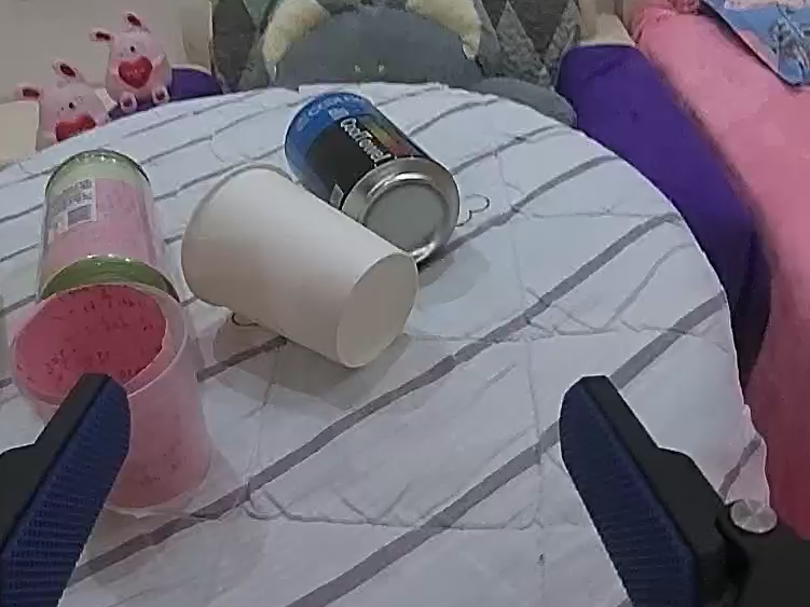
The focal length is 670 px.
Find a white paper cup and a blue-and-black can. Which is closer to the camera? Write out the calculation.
White paper cup: at (266, 248), depth: about 27.2 cm
Blue-and-black can: at (351, 156), depth: about 32.9 cm
Depths: 27.2 < 32.9
Closer: white paper cup
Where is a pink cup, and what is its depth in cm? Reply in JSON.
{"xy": [123, 331], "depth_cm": 25.0}
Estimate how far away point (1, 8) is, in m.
1.473
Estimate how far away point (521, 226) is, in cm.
35.3
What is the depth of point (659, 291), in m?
0.285
